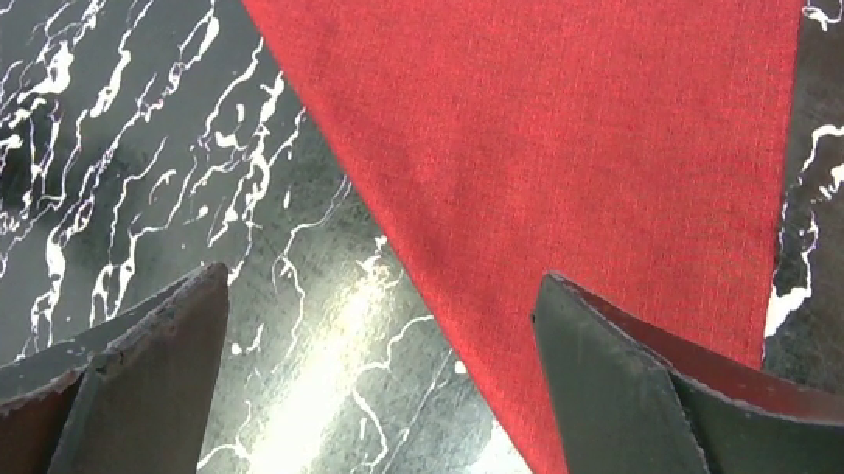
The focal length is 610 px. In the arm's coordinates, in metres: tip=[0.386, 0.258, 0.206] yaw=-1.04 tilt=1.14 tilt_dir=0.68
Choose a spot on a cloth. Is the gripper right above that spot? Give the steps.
Cloth: pixel (532, 27)
Where the gripper would land: (485, 321)
Gap right in the picture: about 0.035 m
Gap up in the picture: about 0.162 m
Picture right, in the arm's axes = (cos(yaw), sin(yaw)) = (cos(-1.04), sin(-1.04)) = (0.506, -0.862)
Picture up, in the arm's axes = (-sin(yaw), cos(yaw)) = (0.862, 0.506)
Move = gap right * picture right + gap up * picture up = 0.035 * (0.506, -0.862) + 0.162 * (0.862, 0.506) = (0.157, 0.052) m
Goal = tip + move = (0.386, 0.258) + (0.157, 0.052) = (0.543, 0.310) m
Distance to move = sqrt(0.157^2 + 0.052^2) = 0.165 m
Lined up (within 0.02 m)? 0.165 >= 0.02, so no
